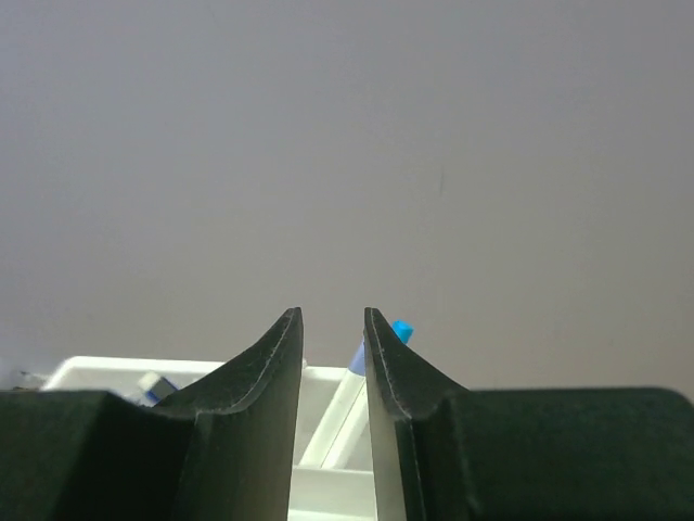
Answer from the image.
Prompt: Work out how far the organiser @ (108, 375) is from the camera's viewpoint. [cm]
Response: around 28.6 centimetres

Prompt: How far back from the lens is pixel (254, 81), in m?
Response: around 0.311 metres

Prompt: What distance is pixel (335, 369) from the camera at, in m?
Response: around 0.265 metres

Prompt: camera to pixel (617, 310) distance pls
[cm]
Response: around 36.2 centimetres

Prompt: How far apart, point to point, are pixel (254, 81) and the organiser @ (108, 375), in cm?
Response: around 23.0 centimetres

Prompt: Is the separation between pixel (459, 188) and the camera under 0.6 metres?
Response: yes

